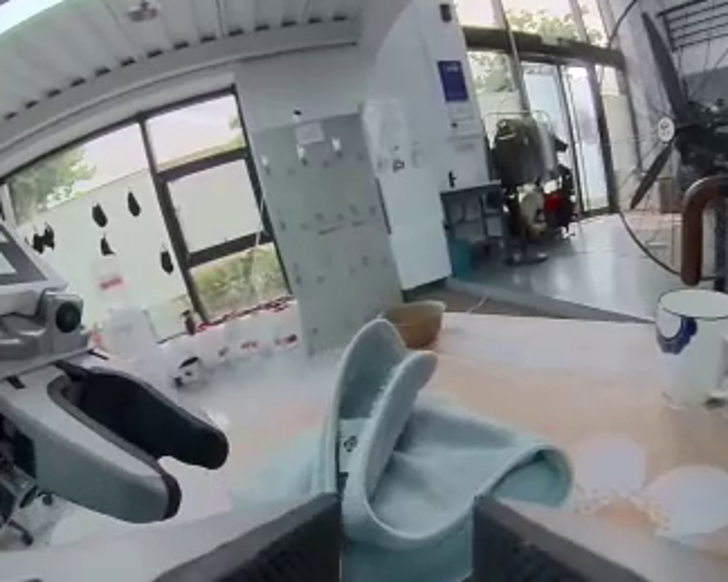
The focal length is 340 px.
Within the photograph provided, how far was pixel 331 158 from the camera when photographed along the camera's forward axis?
2.806 metres

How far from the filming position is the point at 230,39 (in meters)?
2.751

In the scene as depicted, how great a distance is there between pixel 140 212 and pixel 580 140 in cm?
569.4

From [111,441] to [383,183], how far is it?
3018 millimetres

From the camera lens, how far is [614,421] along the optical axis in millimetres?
243

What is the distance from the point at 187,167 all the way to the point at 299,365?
2268mm

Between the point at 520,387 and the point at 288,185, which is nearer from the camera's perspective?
the point at 520,387

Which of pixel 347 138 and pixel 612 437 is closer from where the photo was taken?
pixel 612 437

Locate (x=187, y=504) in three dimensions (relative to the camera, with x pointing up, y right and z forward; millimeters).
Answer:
(-208, -182, 284)

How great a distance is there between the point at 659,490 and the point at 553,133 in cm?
459.2

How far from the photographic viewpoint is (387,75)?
3.226 meters

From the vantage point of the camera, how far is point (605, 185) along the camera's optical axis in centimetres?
452.1

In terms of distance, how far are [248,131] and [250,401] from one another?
2.422m

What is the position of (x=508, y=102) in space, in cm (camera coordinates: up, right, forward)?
(245.1, 178.1, 386.1)

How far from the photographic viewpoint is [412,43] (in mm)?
3238

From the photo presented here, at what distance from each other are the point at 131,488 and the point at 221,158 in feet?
12.200

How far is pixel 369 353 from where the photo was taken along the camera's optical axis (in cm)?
20.6

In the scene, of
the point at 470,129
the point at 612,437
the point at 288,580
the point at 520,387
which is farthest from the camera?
the point at 470,129

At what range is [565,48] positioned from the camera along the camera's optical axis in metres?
3.995

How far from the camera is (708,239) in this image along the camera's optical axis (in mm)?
661

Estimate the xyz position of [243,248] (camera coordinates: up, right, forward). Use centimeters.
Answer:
(44.7, -122.9, 342.9)

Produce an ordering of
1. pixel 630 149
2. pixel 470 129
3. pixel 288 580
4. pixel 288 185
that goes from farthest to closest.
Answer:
pixel 630 149
pixel 470 129
pixel 288 185
pixel 288 580

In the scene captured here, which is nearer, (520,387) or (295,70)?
(520,387)
